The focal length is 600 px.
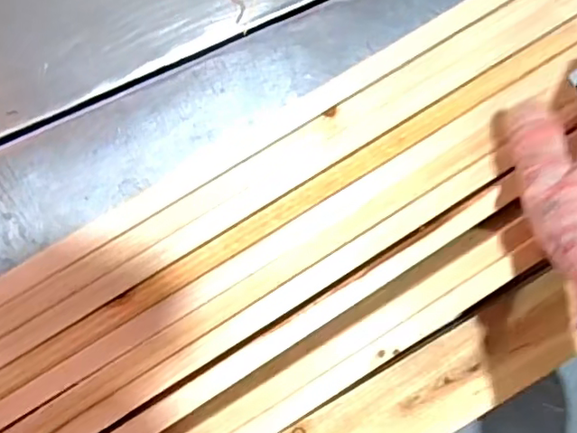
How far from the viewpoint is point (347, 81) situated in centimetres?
37.3

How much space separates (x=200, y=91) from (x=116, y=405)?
21.6cm

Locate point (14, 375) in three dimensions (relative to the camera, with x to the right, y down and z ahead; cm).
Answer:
(-15.7, 9.1, 32.5)

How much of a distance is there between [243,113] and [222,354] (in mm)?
173

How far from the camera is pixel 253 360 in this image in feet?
1.138

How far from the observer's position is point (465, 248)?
1.235 ft

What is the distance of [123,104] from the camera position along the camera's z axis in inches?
15.91

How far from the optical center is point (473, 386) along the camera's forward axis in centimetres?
41.0

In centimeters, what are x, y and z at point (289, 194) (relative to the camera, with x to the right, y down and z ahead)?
(-0.1, -1.3, 36.2)

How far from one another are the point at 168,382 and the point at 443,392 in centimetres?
18.8

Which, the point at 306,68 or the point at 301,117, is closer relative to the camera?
the point at 301,117

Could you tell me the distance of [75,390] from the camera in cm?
32.9

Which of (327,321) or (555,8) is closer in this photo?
(327,321)

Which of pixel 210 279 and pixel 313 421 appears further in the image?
pixel 313 421

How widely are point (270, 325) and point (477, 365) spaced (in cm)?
15.6

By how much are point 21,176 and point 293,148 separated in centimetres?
18.4

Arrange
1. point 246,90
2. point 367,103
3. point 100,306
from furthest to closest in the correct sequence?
point 246,90, point 367,103, point 100,306

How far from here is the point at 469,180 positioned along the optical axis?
0.384 m

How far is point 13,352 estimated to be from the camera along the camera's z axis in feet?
1.071

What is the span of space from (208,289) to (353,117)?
0.451 feet

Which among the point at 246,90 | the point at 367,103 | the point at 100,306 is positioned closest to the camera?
the point at 100,306

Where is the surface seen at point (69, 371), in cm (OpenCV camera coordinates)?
(-12.7, 8.9, 33.1)

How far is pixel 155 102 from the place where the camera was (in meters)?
0.409
